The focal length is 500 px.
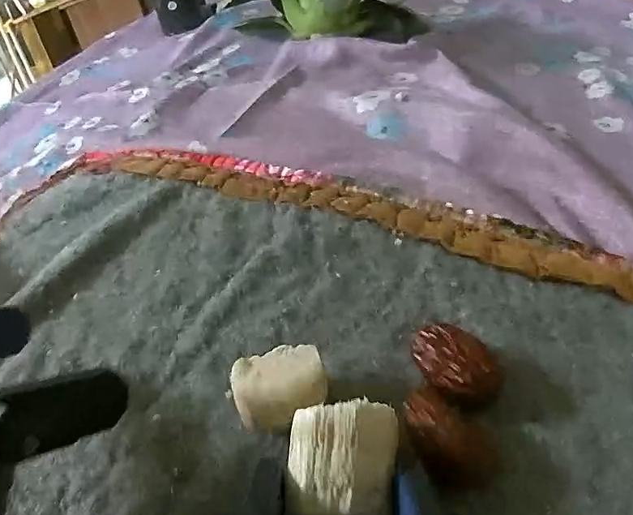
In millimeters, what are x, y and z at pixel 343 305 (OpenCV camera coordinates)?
(9, 16, 171)

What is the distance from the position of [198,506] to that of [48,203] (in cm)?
21.3

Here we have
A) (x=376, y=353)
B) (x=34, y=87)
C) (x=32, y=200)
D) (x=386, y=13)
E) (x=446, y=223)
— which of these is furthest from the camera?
(x=34, y=87)

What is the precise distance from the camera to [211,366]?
0.163m

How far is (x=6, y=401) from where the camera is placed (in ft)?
0.312

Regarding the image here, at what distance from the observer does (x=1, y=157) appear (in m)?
0.382

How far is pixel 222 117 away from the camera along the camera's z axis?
31.0 centimetres

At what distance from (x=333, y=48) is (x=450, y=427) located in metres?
0.294

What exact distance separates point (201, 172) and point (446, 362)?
0.526 feet

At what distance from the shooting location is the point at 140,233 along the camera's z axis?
223mm

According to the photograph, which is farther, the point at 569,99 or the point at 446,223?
the point at 569,99

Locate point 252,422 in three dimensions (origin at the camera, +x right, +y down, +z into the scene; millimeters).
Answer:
(-18, 45, 132)

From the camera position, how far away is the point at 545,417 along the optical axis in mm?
127

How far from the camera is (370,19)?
1.202 ft

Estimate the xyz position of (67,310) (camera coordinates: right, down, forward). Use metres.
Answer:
(-0.109, 0.019, 0.200)

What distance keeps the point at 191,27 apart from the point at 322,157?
15.04 inches

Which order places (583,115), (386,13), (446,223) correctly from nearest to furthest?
1. (446,223)
2. (583,115)
3. (386,13)

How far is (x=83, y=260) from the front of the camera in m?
0.216

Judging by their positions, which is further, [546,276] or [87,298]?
[87,298]

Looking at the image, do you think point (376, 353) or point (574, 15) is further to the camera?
point (574, 15)

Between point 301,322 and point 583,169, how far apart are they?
0.140 metres

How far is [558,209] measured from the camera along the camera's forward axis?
0.188 metres

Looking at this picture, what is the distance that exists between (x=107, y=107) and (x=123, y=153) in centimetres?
13.9
